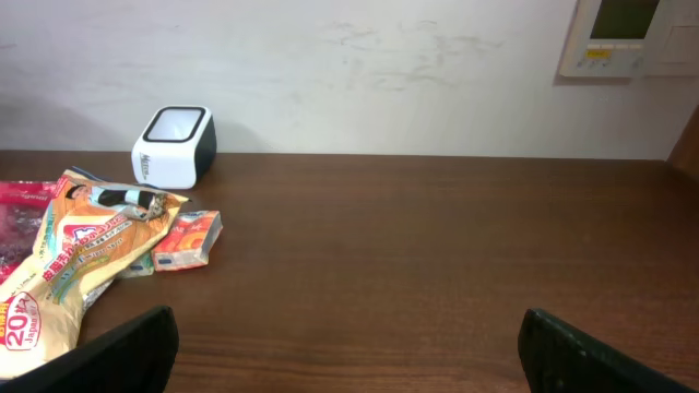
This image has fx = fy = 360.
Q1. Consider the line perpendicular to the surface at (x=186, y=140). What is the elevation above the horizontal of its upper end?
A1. 71 degrees.

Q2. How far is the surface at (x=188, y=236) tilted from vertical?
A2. 83 degrees.

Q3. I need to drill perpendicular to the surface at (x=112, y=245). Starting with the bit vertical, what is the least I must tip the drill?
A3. 78 degrees.

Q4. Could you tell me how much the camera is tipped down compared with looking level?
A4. 30 degrees.

